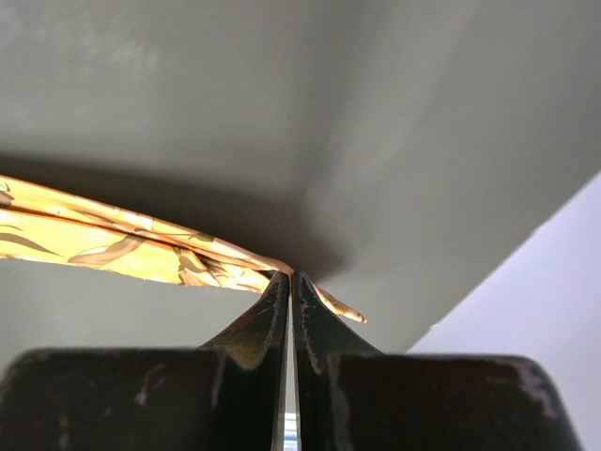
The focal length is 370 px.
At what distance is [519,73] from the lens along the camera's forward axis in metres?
0.127

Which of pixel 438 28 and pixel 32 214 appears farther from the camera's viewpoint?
pixel 32 214

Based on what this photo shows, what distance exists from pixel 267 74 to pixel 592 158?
0.461 feet

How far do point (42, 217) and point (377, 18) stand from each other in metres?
0.149

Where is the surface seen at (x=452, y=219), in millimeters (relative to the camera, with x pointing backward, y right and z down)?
(-176, 73, -4)

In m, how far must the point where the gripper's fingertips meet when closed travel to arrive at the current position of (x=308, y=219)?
0.033

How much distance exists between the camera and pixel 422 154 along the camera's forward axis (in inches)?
5.84

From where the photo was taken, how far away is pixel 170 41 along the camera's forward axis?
0.372 feet

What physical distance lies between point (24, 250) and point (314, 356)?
0.515 feet

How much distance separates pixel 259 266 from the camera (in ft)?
0.563

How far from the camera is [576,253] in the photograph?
197 mm

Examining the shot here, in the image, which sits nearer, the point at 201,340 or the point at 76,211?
the point at 76,211

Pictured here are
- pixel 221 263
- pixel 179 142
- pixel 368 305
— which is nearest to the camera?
pixel 179 142

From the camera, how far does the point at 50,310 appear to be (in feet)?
0.690

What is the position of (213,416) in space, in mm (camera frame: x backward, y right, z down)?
(-30, -7, 16)

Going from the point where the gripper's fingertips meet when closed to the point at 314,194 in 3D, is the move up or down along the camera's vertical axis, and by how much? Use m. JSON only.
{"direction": "up", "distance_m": 0.035}

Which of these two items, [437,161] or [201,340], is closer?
[437,161]

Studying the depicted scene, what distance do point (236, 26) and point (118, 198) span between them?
0.088 meters

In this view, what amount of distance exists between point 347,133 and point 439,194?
55mm

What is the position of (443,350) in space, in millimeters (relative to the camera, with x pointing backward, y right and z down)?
(-271, 106, 91)

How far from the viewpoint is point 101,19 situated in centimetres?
10.8

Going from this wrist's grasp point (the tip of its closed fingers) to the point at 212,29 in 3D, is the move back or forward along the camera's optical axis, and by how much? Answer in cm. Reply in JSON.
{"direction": "back", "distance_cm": 3.7}

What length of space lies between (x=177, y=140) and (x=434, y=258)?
140 millimetres

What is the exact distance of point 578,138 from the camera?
0.147m

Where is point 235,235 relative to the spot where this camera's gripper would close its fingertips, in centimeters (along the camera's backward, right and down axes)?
(-2.6, -2.7, -1.7)

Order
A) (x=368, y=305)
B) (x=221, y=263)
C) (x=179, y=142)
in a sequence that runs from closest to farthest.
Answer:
(x=179, y=142), (x=221, y=263), (x=368, y=305)

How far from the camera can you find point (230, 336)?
0.272ft
